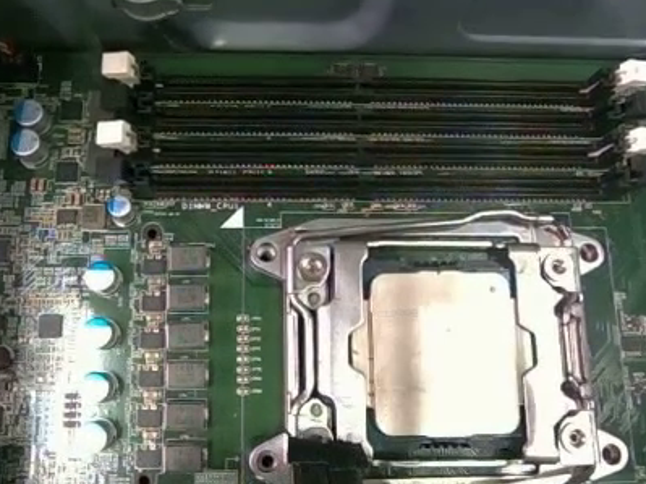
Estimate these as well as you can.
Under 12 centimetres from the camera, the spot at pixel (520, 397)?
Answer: no
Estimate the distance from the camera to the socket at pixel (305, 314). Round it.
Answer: Somewhere near 18 centimetres.
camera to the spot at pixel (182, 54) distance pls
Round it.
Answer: Around 19 centimetres.
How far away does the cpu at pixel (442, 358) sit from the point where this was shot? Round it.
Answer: I'd say 17 centimetres.
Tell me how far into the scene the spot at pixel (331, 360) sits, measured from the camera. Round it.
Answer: The camera is 17 centimetres from the spot at pixel (331, 360).
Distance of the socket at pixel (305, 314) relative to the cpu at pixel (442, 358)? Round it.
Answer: I get 4 centimetres.
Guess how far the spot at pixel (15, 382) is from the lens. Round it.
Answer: 17 centimetres or so.
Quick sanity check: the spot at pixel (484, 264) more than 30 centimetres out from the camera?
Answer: no
